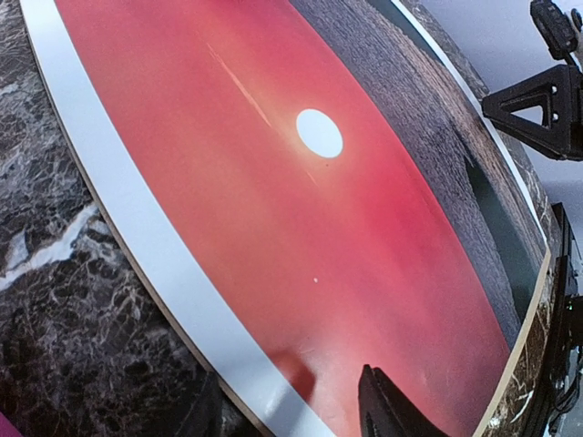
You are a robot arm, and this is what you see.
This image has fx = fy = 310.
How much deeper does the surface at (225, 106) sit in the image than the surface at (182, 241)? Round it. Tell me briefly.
Around 2 centimetres deeper.
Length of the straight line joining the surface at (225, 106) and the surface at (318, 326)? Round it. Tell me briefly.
Somewhere around 10 centimetres.
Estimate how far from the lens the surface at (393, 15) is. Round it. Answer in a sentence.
It's roughly 24 centimetres from the lens.
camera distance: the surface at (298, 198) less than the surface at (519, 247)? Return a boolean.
true
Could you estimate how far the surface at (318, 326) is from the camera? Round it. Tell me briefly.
Roughly 12 centimetres.
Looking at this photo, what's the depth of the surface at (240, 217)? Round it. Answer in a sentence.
Its depth is about 12 centimetres.
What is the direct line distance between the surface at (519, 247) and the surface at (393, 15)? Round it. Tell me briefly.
24 centimetres or so.
